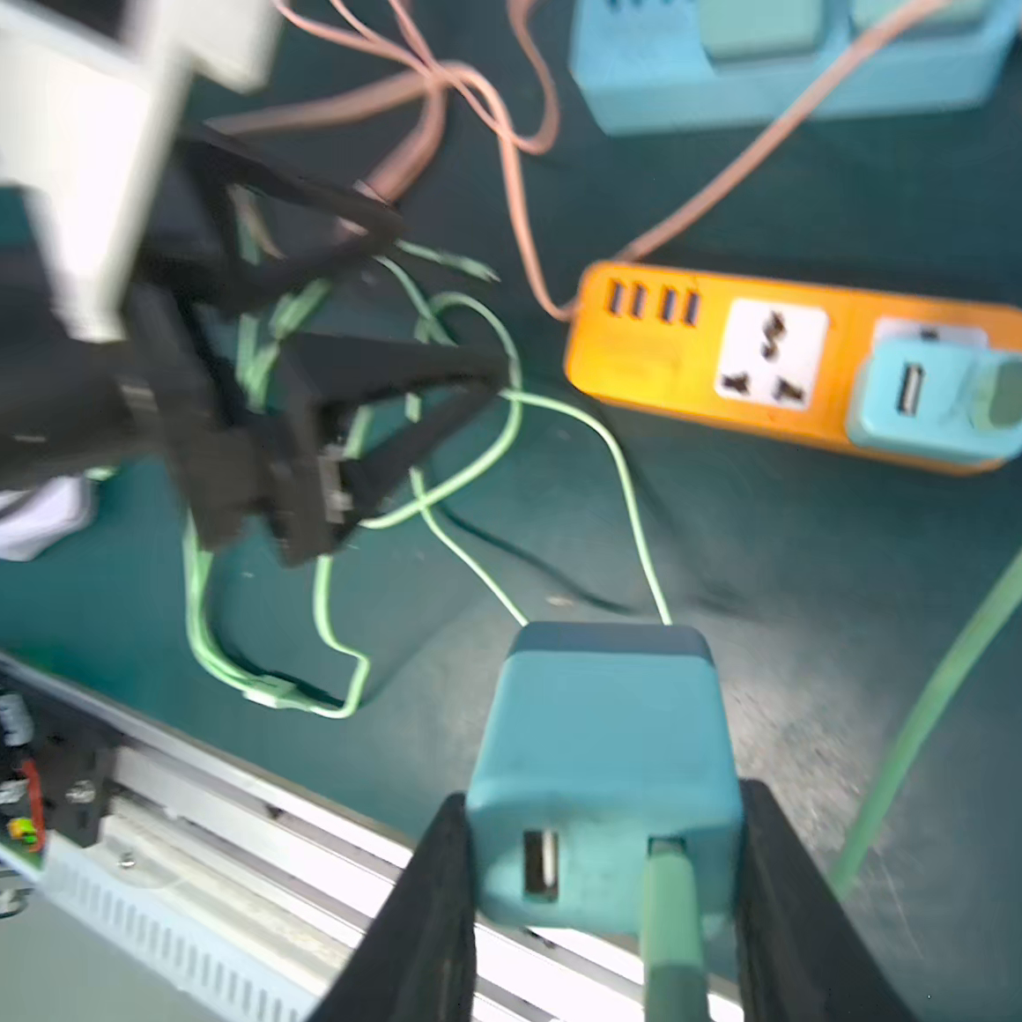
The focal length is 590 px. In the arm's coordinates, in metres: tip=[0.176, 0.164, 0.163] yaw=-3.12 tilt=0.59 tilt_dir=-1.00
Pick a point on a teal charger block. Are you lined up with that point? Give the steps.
Teal charger block: pixel (600, 732)
Going straight down, the gripper lands at: (590, 835)
Offset right in the picture ≈ 0.002 m
Offset up in the picture ≈ 0.017 m
Picture right, in the arm's axes = (cos(yaw), sin(yaw)) = (cos(-3.12), sin(-3.12)) = (-1.000, -0.022)
Picture up, in the arm's axes = (-sin(yaw), cos(yaw)) = (0.022, -1.000)
Move = offset right * picture right + offset up * picture up = 0.002 * (-1.000, -0.022) + 0.017 * (0.022, -1.000) = (-0.002, -0.017) m
Target = tip + move = (0.176, 0.164) + (-0.002, -0.017) = (0.174, 0.147) m
Distance to move = sqrt((-0.002)^2 + (-0.017)^2) = 0.017 m
Lined up (within 0.02 m)? 0.017 < 0.02, so yes
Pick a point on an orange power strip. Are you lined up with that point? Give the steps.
Orange power strip: pixel (655, 344)
Going straight down, the gripper lands at: (590, 835)
Offset right in the picture ≈ -0.021 m, after correcting for the viewing angle (in raw pixels, the point is right of the landing spot)
Offset up in the picture ≈ 0.111 m
Picture right, in the arm's axes = (cos(yaw), sin(yaw)) = (cos(-3.12), sin(-3.12)) = (-1.000, -0.022)
Picture up, in the arm's axes = (-sin(yaw), cos(yaw)) = (0.022, -1.000)
Move = offset right * picture right + offset up * picture up = -0.021 * (-1.000, -0.022) + 0.111 * (0.022, -1.000) = (0.023, -0.111) m
Target = tip + move = (0.176, 0.164) + (0.023, -0.111) = (0.199, 0.053) m
Distance to move = sqrt(0.023^2 + (-0.111)^2) = 0.113 m
Lined up (within 0.02 m)? 0.113 >= 0.02, so no
